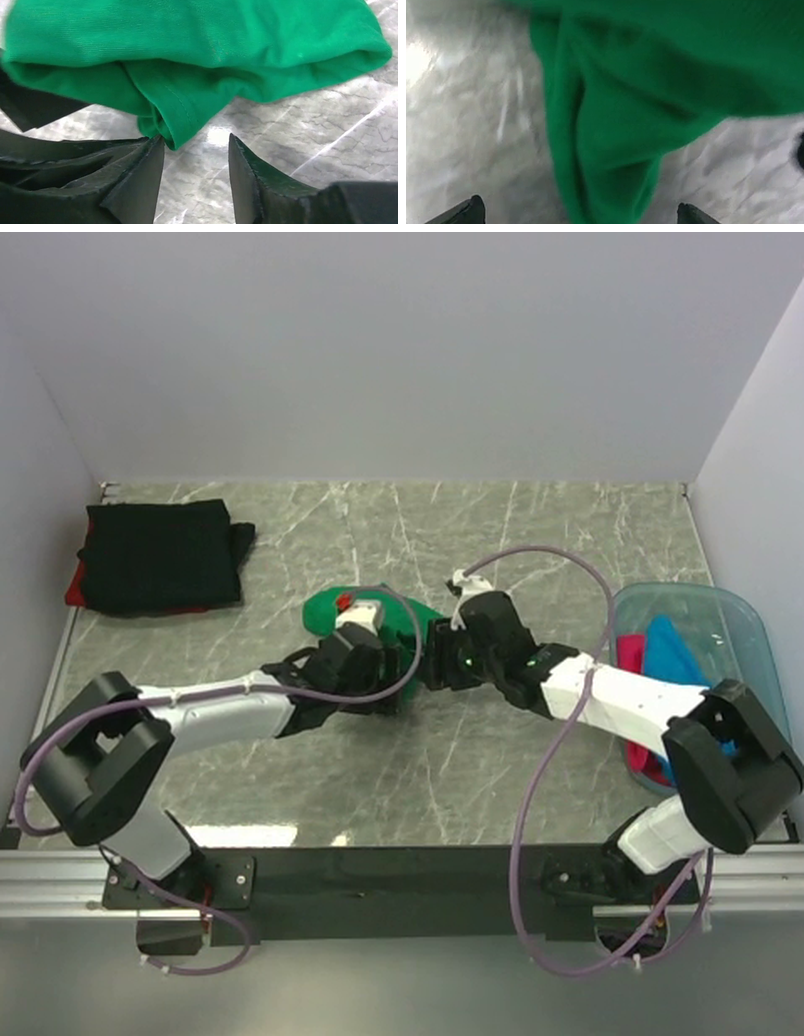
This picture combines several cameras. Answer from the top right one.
Q1. How far apart sideways are the gripper tips and the green t-shirt at column 608, row 147, and in what direction in cm?
A1. 1.0 cm to the right

